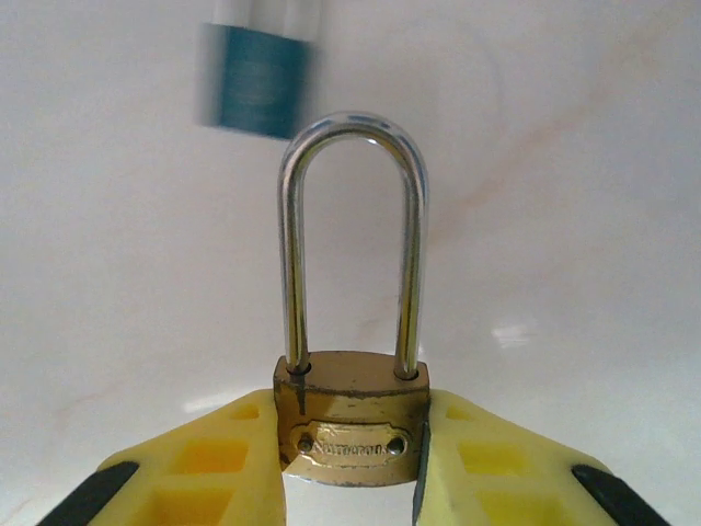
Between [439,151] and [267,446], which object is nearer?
[267,446]

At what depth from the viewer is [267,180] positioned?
0.407ft

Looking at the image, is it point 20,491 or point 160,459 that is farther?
point 20,491

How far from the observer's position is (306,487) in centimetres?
16.3

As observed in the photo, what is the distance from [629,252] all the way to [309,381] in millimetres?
101

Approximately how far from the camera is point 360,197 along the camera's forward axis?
0.406ft

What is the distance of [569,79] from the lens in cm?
10.9

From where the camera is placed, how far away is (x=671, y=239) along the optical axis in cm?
12.1

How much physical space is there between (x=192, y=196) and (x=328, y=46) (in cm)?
5.7

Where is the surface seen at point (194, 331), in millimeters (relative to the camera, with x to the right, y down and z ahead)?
(-51, 23, 143)

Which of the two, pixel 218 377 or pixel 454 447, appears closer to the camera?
pixel 454 447

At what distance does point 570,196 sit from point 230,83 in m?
0.096

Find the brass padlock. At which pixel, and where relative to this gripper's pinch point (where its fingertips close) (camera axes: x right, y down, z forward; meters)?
(351,433), offset (-0.001, -0.002, -0.015)

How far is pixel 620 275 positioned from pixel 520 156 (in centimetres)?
4.8

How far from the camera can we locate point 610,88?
10.9cm

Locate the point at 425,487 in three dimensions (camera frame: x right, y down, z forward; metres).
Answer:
(0.013, 0.037, 0.071)

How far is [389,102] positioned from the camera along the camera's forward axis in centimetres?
11.4

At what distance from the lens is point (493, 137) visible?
115mm
